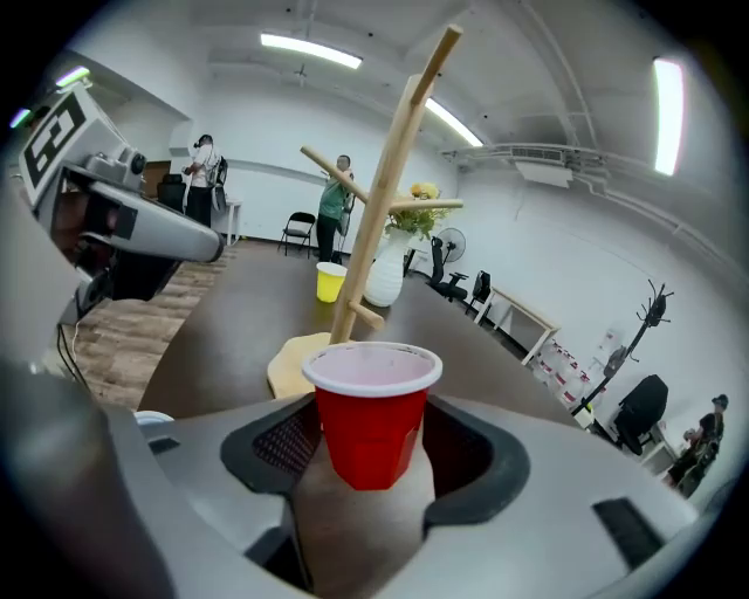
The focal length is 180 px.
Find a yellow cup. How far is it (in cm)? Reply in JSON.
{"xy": [330, 281], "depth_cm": 36.1}
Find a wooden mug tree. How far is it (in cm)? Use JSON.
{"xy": [378, 198], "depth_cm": 12.2}
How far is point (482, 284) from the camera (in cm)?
256.4
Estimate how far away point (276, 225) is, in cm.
296.1
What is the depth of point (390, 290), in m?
0.423
